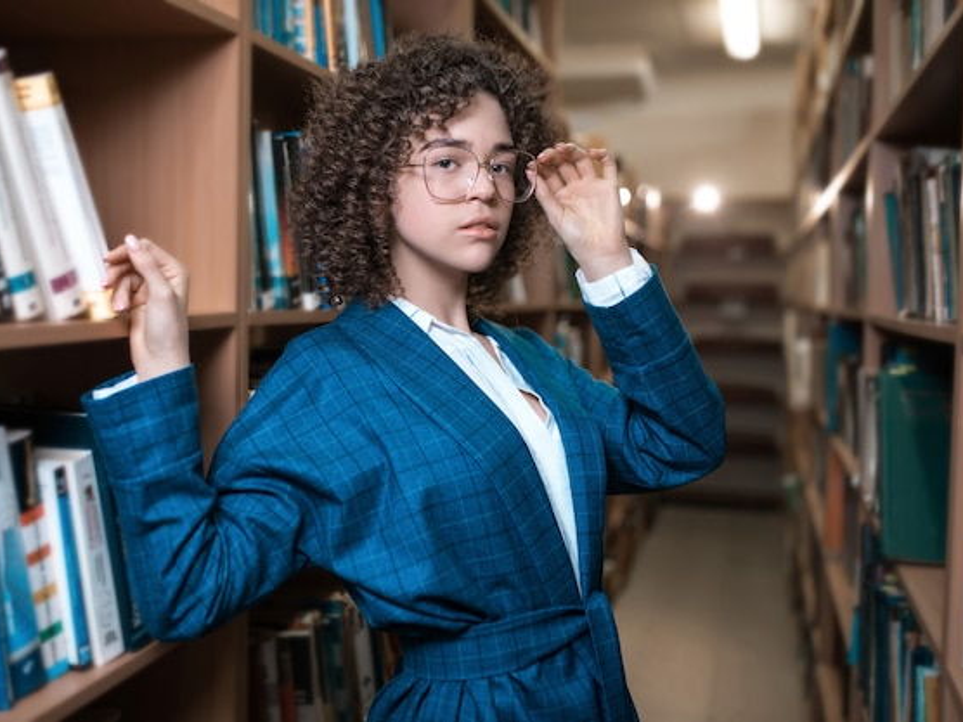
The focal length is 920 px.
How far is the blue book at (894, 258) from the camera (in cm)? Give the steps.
Edges: (890, 190), (901, 311)
True span: about 22.7 cm
Apparent span = sqrt((901 - 890)^2 + (311 - 190)^2) = 121 px
Distance = focal length * true span / apparent span = 920 * 22.7 / 121 = 172.6 cm
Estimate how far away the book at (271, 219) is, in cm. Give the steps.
Edges: (264, 128), (277, 309)
True span: about 23.3 cm
Apparent span = sqrt((277 - 264)^2 + (309 - 128)^2) = 181 px
Distance = focal length * true span / apparent span = 920 * 23.3 / 181 = 118.4 cm
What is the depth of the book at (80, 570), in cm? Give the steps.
Edges: (60, 449), (101, 666)
True span: about 19.9 cm
Apparent span = sqrt((101 - 60)^2 + (666 - 449)^2) = 221 px
Distance = focal length * true span / apparent span = 920 * 19.9 / 221 = 82.8 cm
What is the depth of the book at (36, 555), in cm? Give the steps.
Edges: (16, 428), (58, 677)
True span: about 21.5 cm
Apparent span = sqrt((58 - 16)^2 + (677 - 428)^2) = 253 px
Distance = focal length * true span / apparent span = 920 * 21.5 / 253 = 78.2 cm
